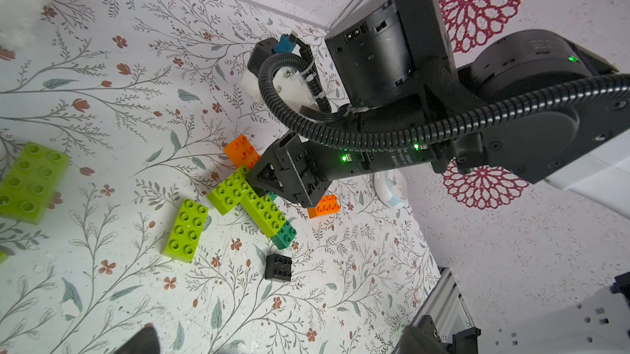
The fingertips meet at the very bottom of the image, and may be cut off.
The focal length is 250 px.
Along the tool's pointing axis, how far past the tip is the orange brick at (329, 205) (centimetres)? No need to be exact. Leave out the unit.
34
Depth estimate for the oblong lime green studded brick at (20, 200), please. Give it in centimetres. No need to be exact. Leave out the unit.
22
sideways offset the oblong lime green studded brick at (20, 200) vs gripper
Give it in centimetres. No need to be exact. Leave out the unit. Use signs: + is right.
-22
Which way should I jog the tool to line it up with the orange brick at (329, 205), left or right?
right
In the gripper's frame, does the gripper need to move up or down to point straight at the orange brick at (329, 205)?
down
